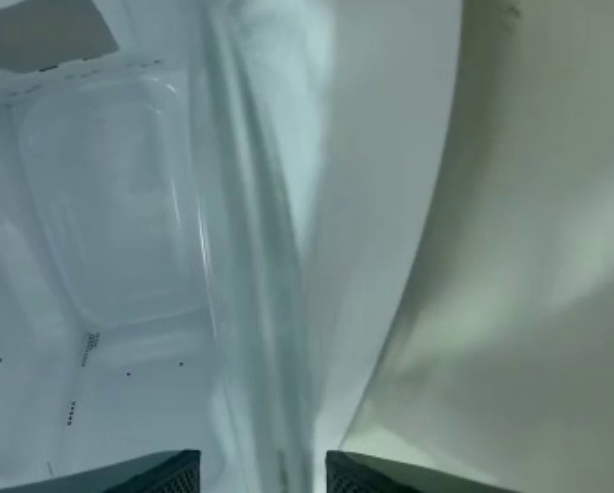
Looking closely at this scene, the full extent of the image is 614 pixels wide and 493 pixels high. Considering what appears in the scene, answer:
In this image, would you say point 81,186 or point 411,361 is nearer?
point 411,361

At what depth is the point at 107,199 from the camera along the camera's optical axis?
234 mm

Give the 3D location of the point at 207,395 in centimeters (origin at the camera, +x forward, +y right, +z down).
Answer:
(23.0, -9.8, 14.7)

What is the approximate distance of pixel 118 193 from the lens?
238 millimetres

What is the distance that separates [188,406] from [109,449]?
8.6cm

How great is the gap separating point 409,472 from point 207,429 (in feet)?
0.68

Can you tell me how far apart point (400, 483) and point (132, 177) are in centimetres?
30.1

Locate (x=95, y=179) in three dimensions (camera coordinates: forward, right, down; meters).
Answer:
(0.222, -0.199, -0.077)

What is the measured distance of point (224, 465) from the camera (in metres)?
0.16

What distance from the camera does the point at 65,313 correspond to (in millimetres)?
227

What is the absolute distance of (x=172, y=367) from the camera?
10.31 inches

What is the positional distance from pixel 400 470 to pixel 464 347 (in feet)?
0.13

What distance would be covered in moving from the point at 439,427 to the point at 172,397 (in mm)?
251

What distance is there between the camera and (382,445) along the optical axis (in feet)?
0.33

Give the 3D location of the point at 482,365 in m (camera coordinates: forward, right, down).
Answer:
(0.066, 0.051, 0.030)

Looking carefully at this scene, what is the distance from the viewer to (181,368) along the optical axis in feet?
0.85

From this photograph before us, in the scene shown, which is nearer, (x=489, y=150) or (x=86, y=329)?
(x=489, y=150)

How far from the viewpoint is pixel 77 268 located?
237 mm

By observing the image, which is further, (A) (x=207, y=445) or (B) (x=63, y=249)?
(B) (x=63, y=249)

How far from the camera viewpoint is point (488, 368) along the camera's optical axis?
0.07m

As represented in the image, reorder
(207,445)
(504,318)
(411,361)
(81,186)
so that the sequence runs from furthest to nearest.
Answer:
(81,186), (207,445), (411,361), (504,318)

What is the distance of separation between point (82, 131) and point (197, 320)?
242mm

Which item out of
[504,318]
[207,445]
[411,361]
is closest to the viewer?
[504,318]
